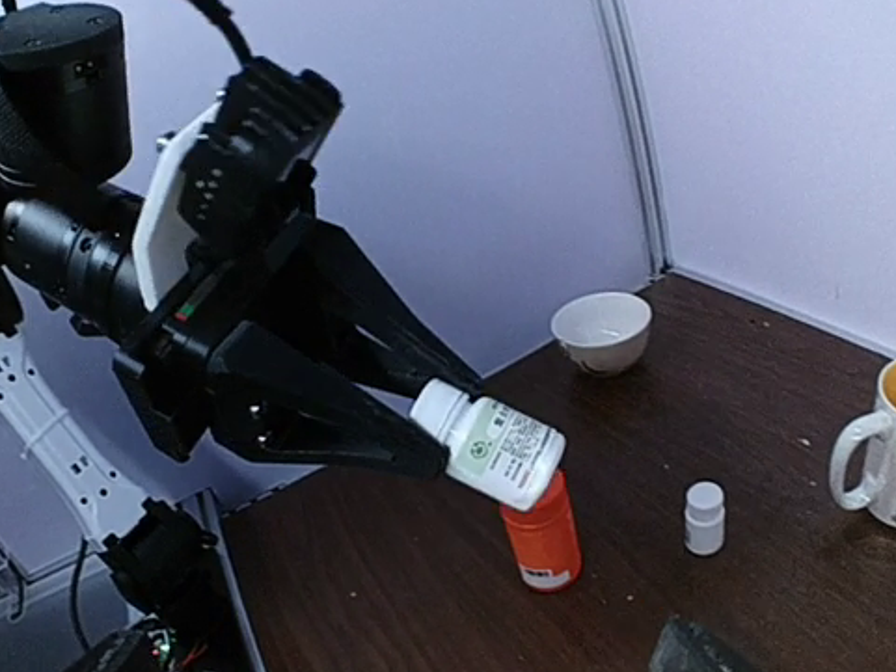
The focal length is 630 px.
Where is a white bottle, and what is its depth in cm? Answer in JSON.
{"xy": [505, 455], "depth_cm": 20.5}
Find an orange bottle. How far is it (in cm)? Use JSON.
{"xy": [543, 535], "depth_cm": 44.8}
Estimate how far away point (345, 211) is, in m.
0.706
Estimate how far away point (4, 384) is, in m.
0.446
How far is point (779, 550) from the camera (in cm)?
43.0
